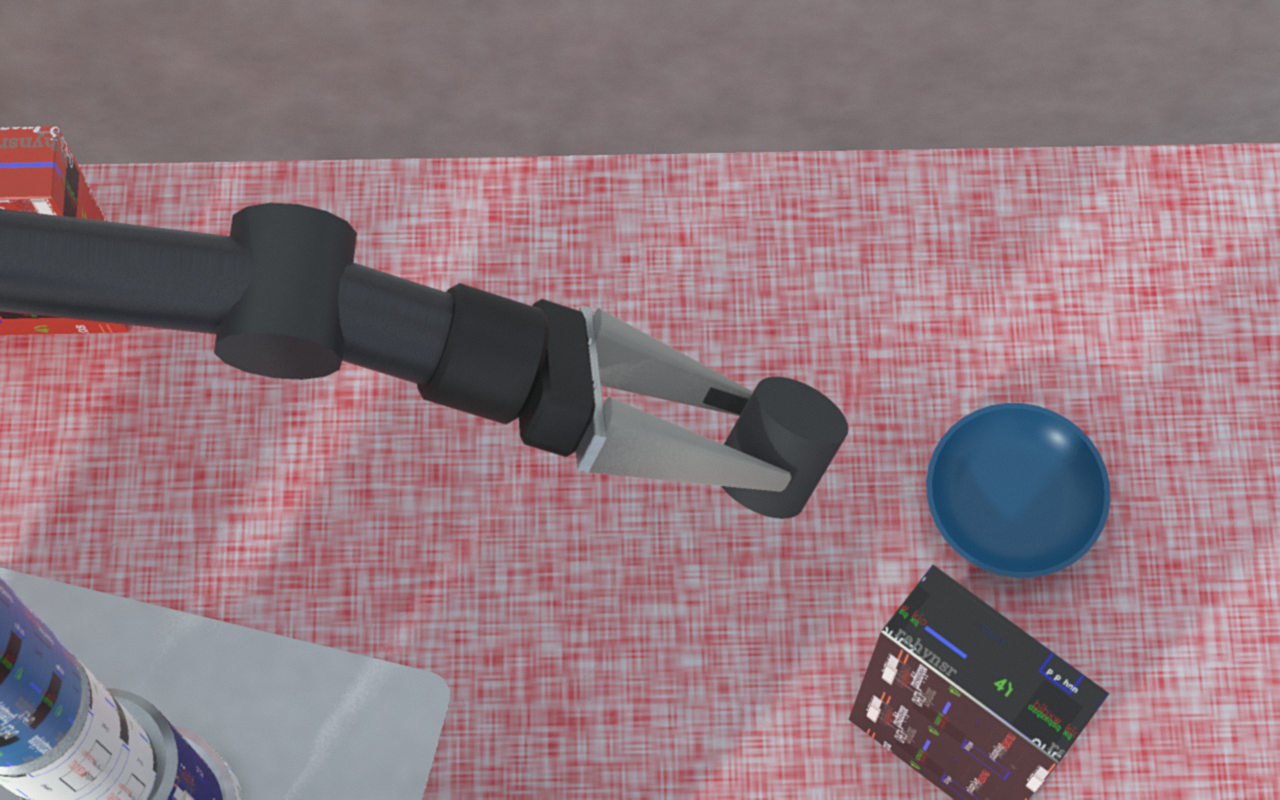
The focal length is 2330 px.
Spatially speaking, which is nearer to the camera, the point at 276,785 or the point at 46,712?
the point at 46,712

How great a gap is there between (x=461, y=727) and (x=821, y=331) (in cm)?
27.8

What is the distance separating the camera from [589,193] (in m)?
1.249

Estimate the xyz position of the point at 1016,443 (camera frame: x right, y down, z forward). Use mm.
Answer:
(193, 22, 1194)

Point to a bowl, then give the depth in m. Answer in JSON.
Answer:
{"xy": [1018, 490], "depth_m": 1.186}

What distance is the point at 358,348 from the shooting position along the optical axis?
101.6cm

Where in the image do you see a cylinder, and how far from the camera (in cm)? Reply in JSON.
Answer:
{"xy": [787, 442], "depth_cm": 106.3}

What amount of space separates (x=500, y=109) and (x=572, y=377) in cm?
58.3

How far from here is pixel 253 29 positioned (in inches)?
58.01

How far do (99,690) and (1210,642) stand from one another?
0.563 metres

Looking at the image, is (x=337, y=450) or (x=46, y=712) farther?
(x=337, y=450)

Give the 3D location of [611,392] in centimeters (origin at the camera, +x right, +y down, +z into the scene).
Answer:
(-1.5, -0.4, 121.0)

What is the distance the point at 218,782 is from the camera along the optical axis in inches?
43.23

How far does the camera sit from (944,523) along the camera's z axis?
1.169 m

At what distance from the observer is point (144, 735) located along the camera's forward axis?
0.965 meters

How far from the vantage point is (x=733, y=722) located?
115.0 cm

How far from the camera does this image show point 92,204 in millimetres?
1146

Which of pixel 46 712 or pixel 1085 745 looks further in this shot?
pixel 1085 745

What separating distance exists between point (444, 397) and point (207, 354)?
23.5 centimetres
